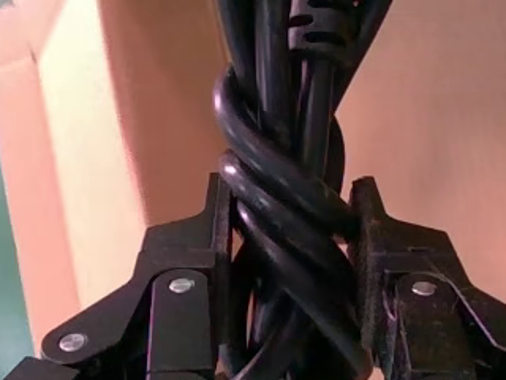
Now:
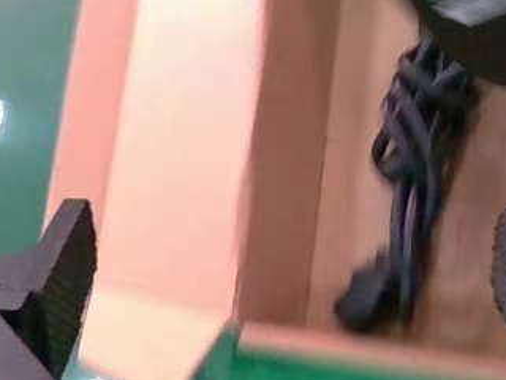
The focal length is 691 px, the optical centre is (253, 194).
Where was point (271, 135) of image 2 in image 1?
hidden
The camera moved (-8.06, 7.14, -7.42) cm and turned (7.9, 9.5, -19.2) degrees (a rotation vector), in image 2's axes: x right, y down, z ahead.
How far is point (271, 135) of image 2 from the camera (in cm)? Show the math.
In image 1: hidden, so can't triangulate
Depth by eye ≈ 30.2 cm
